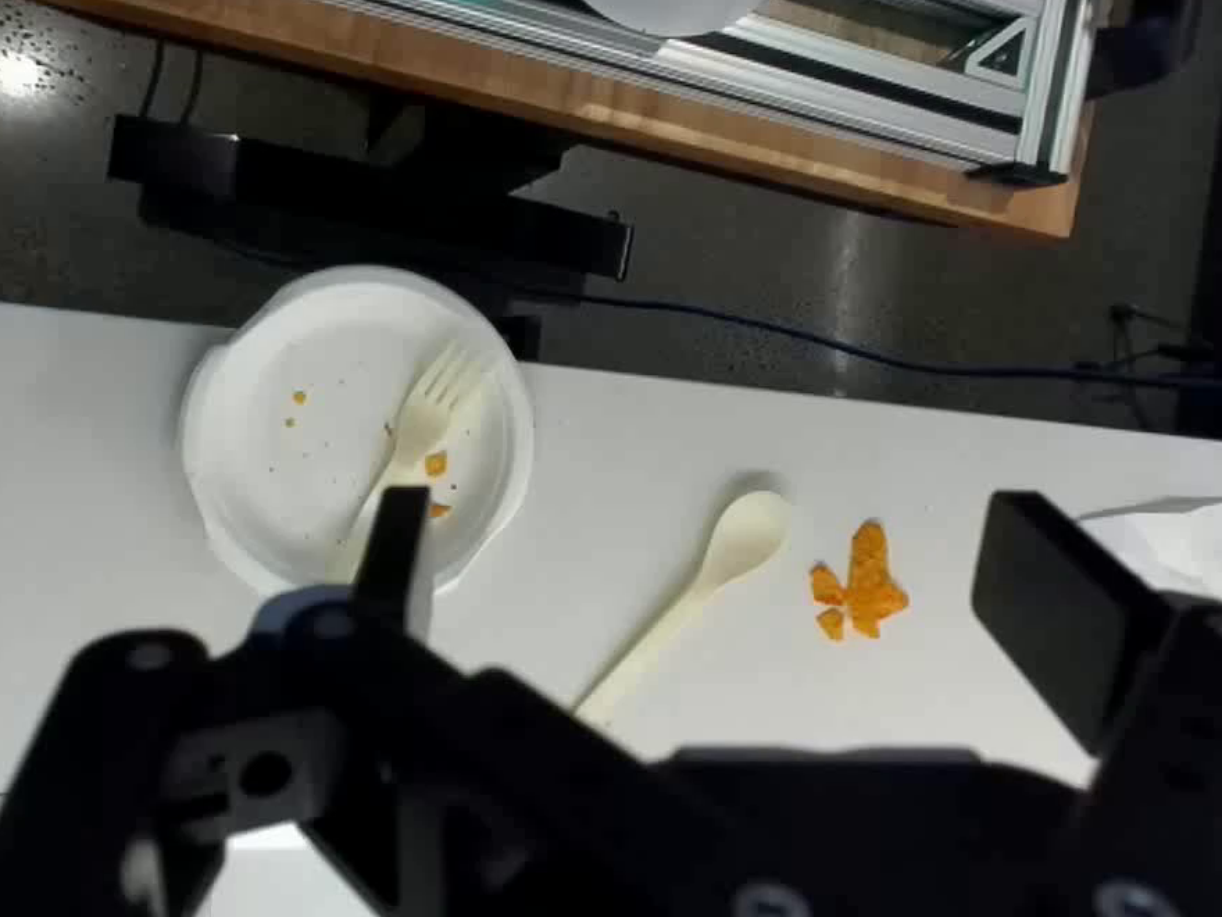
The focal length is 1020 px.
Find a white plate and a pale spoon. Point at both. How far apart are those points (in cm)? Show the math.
White plate: pixel (246, 430), depth ≈ 43.7 cm
Pale spoon: pixel (746, 538), depth ≈ 49.8 cm
Offset across the image ≈ 23.5 cm
Depth offset = 49.8 − 43.7 = 6.1 cm
Distance = √(offset across the image² + depth offset²) = √(23.5² + 6.1²) = 24.3 cm
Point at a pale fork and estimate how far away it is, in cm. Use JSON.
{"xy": [427, 421], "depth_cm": 45.4}
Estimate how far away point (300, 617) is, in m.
0.116
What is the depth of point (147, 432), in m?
0.430
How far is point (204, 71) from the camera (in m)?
1.085
